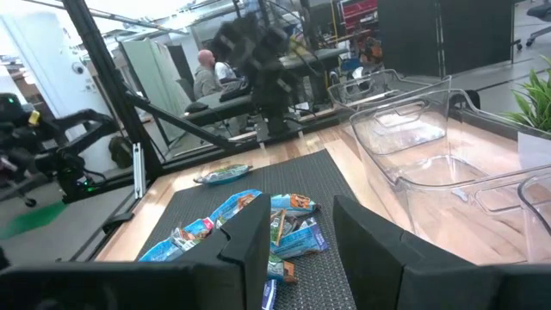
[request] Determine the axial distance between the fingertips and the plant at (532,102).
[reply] Roughly 0.219 m ahead of the tips.
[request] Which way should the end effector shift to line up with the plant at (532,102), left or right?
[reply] Right, as far as I can tell.
